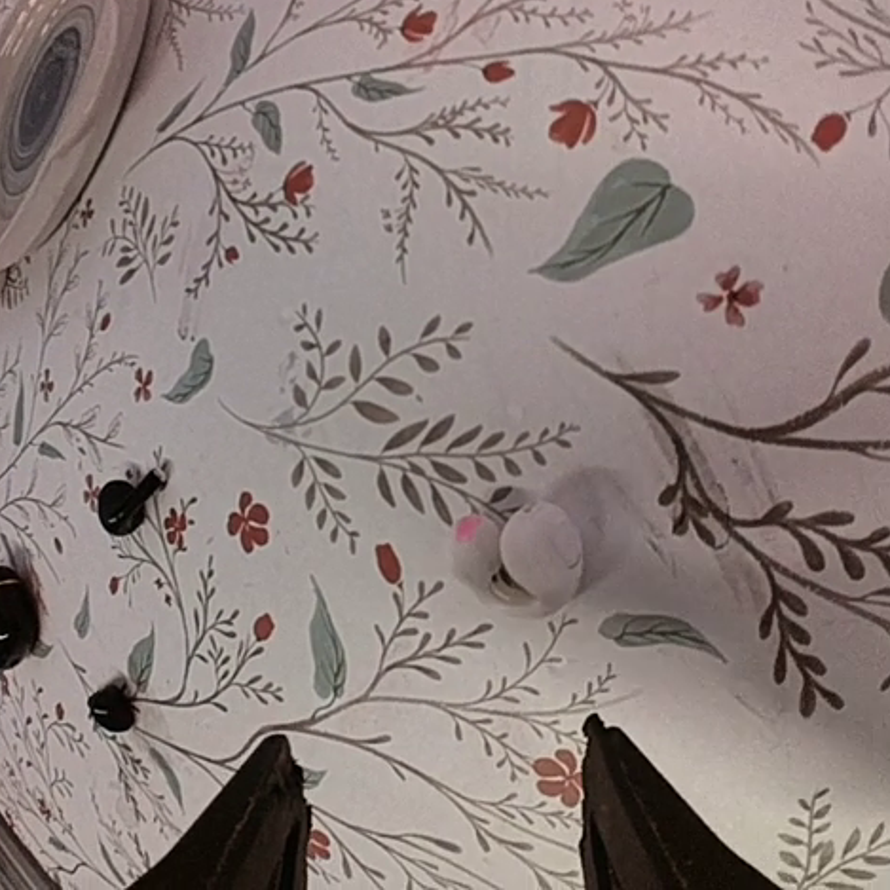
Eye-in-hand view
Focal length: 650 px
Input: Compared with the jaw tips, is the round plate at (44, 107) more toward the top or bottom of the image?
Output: top
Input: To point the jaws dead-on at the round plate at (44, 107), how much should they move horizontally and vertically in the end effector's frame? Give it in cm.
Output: left: 18.9 cm, up: 12.4 cm
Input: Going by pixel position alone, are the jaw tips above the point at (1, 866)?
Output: yes
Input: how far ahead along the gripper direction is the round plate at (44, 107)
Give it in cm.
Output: 23.0 cm
